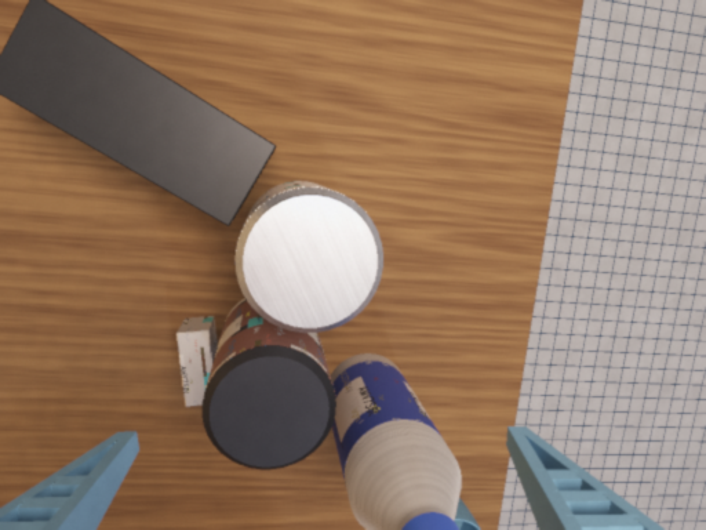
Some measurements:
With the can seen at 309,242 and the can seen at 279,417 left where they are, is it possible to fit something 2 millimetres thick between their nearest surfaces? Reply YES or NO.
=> YES
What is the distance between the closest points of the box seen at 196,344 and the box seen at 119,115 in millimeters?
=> about 73 millimetres
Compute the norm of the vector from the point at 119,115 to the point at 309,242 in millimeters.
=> about 117 millimetres
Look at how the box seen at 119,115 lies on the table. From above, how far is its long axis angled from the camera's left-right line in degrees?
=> about 32°
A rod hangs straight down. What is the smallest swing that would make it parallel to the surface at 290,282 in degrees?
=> about 90°
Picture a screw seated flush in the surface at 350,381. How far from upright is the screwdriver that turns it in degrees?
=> about 90°
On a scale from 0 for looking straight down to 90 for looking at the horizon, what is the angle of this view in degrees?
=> about 14°
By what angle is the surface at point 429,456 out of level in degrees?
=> about 63°
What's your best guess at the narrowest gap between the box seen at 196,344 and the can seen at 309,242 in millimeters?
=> about 45 millimetres
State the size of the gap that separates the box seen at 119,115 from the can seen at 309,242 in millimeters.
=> about 6 millimetres
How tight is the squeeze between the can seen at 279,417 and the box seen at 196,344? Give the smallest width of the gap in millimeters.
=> about 4 millimetres
